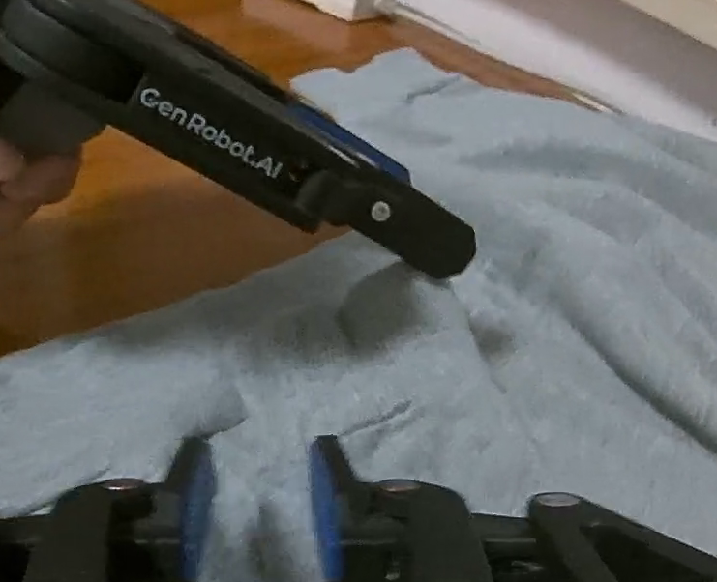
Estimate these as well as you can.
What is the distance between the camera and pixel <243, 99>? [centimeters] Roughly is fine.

Around 16 centimeters.

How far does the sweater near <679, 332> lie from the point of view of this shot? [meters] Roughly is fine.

About 0.26 meters from the camera.

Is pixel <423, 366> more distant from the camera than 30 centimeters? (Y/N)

N

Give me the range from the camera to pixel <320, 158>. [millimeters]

Roughly 173 millimeters.

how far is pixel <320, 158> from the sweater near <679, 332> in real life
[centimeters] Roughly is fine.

17 centimeters

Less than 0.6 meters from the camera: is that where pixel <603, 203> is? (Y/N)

Y

